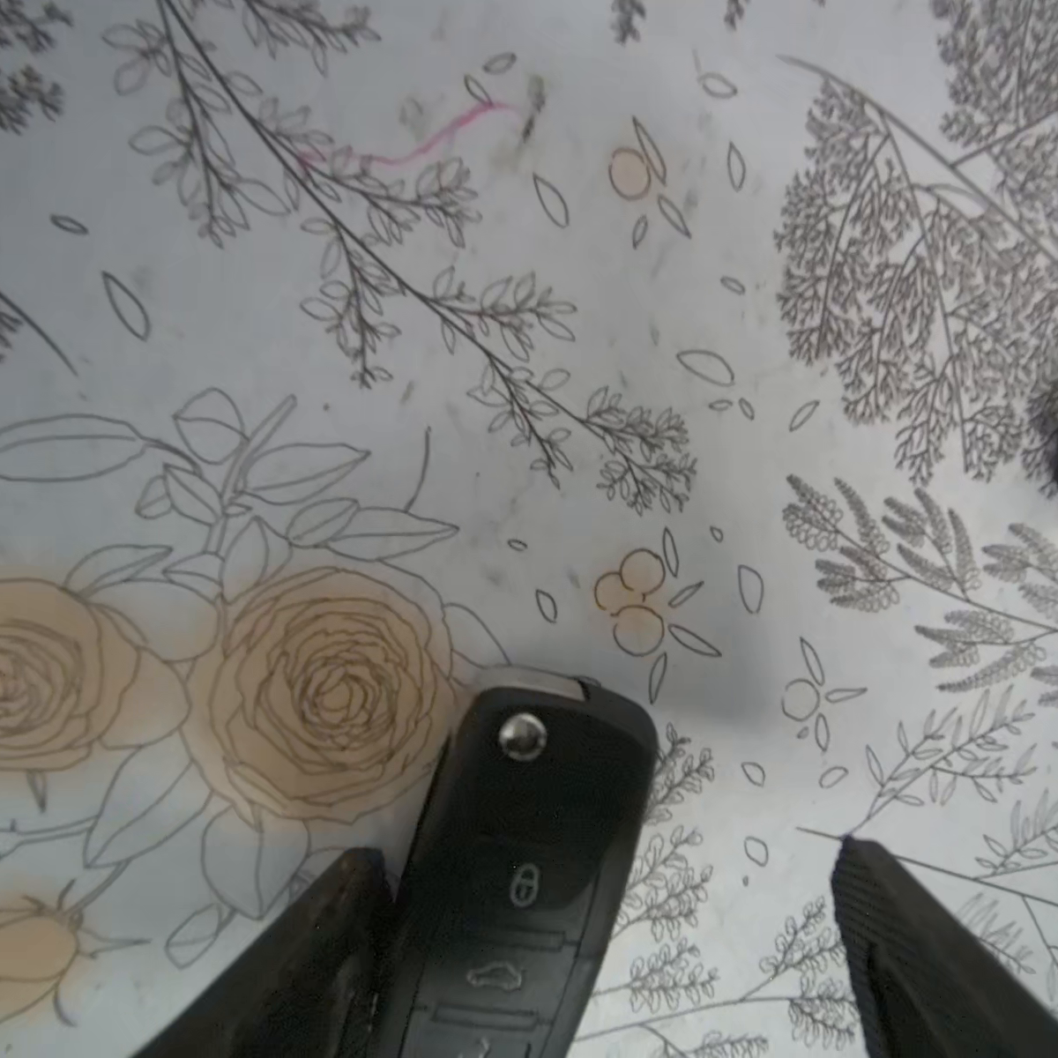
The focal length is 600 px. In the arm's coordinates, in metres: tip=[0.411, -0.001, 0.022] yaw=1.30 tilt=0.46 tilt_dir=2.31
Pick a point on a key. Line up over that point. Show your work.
Key: at (532, 851)
Going straight down, the gripper lands at: (602, 869)
Offset right in the picture ~ -0.012 m
Offset up in the picture ~ 0.008 m
Picture right, in the arm's axes = (cos(yaw), sin(yaw)) = (cos(1.30), sin(1.30)) = (0.267, 0.964)
Picture up, in the arm's axes = (-sin(yaw), cos(yaw)) = (-0.964, 0.267)
Move = offset right * picture right + offset up * picture up = -0.012 * (0.267, 0.964) + 0.008 * (-0.964, 0.267) = (-0.011, -0.009) m
New position = tip + move = (0.411, -0.001) + (-0.011, -0.009) = (0.400, -0.010) m
Distance to move = sqrt((-0.011)**2 + (-0.009)**2) = 0.014 m
Already lined up (within 0.02 m)? 0.014 < 0.02, so yes
